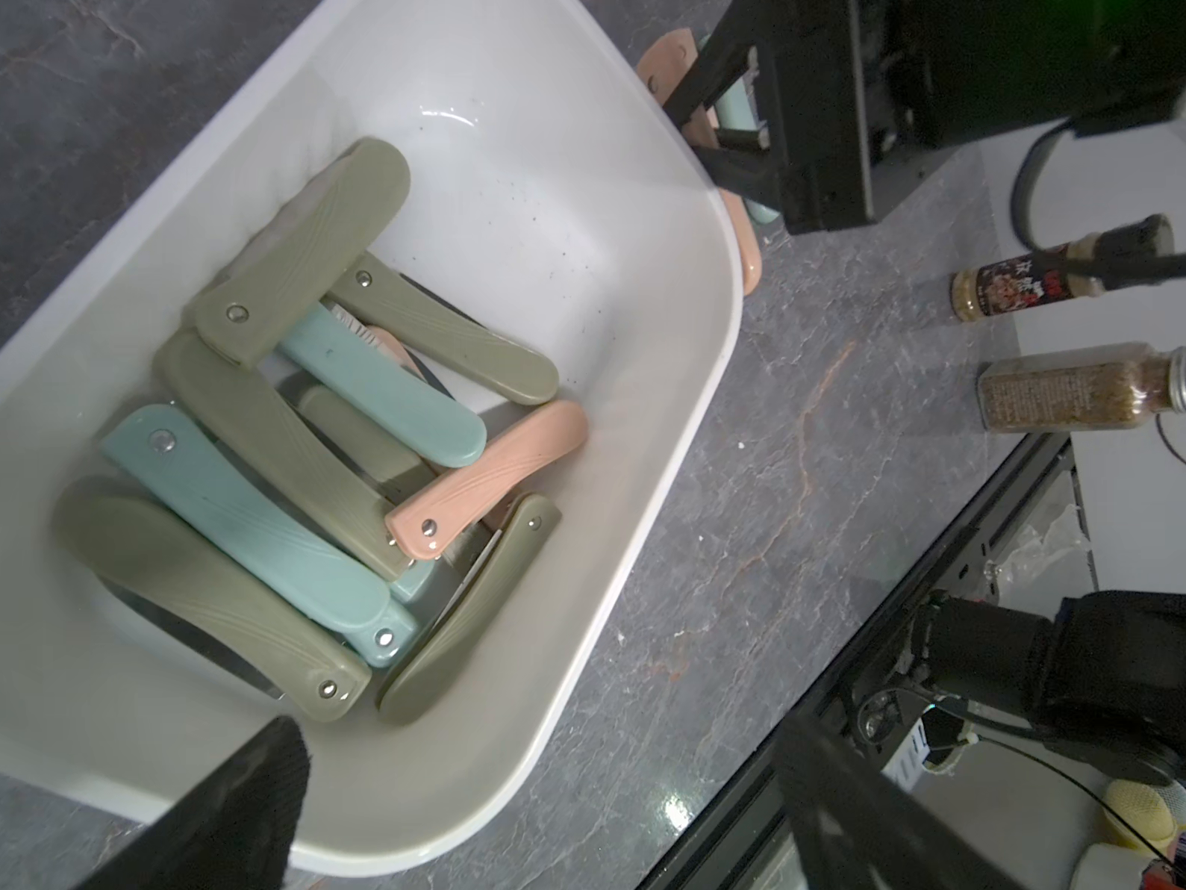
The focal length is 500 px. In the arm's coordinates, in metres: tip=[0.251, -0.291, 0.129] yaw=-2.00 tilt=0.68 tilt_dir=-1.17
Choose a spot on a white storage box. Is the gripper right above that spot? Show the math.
White storage box: pixel (561, 225)
Going straight down, the gripper lands at: (403, 603)
Offset right in the picture ≈ 0.073 m
Offset up in the picture ≈ 0.150 m
Picture right, in the arm's axes = (cos(yaw), sin(yaw)) = (cos(-2.00), sin(-2.00)) = (-0.416, -0.909)
Picture up, in the arm's axes = (-sin(yaw), cos(yaw)) = (0.909, -0.416)
Move = offset right * picture right + offset up * picture up = 0.073 * (-0.416, -0.909) + 0.150 * (0.909, -0.416) = (0.106, -0.129) m
Target = tip + move = (0.251, -0.291) + (0.106, -0.129) = (0.357, -0.420) m
Length of the move = sqrt(0.106^2 + (-0.129)^2) = 0.167 m
Lined up (within 0.02 m)? 0.167 >= 0.02, so no
